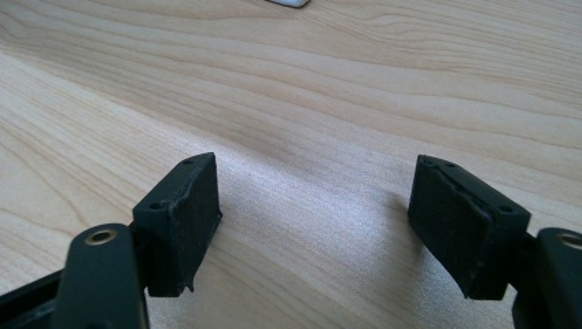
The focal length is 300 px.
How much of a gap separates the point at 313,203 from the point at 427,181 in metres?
0.040

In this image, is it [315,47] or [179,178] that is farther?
[315,47]

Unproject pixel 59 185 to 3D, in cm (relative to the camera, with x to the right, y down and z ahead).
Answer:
(-8.6, 0.8, 11.0)

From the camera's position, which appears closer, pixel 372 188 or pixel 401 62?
pixel 372 188

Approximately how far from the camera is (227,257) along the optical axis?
0.098 m

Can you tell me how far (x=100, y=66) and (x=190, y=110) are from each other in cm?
5.3

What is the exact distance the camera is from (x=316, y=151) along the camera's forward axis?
117 millimetres

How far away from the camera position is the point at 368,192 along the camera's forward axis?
109 mm

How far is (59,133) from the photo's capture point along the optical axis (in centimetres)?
12.1

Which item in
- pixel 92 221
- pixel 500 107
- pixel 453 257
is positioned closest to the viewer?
pixel 453 257

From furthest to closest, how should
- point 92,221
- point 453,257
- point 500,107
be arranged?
point 500,107
point 92,221
point 453,257

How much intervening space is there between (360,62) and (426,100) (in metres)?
0.035

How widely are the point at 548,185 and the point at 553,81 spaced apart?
0.189 feet

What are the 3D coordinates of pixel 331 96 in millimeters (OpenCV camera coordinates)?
(18, -30, 131)

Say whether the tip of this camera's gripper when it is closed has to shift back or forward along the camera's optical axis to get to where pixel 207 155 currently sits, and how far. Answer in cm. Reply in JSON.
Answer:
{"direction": "back", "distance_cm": 2.4}

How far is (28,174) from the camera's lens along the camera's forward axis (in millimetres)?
112

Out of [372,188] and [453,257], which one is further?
[372,188]

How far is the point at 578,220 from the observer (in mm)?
104

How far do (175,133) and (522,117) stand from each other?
14.6 cm

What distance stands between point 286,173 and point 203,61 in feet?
0.234

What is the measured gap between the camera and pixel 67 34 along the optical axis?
0.491ft

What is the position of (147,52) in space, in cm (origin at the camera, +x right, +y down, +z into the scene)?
(-6.9, -5.4, 14.3)

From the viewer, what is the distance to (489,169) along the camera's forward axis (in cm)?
11.4

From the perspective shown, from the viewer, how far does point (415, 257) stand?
9.8 centimetres

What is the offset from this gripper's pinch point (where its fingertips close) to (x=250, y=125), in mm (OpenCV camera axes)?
(-25, -23, 11)

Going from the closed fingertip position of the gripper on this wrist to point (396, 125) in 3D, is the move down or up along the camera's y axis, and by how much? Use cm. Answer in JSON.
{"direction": "up", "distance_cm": 2.3}

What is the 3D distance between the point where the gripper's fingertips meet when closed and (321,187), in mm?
4
